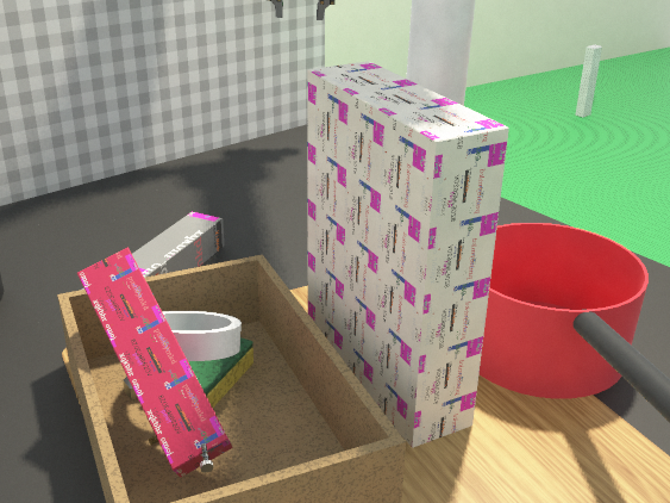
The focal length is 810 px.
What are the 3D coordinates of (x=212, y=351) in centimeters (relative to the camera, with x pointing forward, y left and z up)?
(68.0, 10.3, -8.4)

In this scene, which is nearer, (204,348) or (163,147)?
(204,348)

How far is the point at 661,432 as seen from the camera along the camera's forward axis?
70.3 cm

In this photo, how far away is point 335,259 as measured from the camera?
731 mm

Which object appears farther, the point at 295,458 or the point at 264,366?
the point at 264,366

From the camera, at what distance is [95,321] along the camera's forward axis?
29.83 inches

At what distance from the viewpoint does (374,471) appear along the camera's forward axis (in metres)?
0.57

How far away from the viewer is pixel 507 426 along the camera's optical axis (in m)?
0.70

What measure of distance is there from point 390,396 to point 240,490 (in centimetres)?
19.8

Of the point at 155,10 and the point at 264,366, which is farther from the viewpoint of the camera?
the point at 155,10

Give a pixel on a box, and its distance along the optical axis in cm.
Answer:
(402, 240), 61.6 cm

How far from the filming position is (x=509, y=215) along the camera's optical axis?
1078 mm

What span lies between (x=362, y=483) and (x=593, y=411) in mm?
258

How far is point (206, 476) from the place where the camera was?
2.097ft

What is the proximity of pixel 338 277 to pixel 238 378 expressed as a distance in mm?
132

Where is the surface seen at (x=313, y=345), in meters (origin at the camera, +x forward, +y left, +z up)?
(0.692, 0.018, -0.080)

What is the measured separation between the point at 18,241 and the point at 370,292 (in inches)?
20.70

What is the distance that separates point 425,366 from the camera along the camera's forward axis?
0.64 meters

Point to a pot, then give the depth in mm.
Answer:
(557, 336), 704 mm
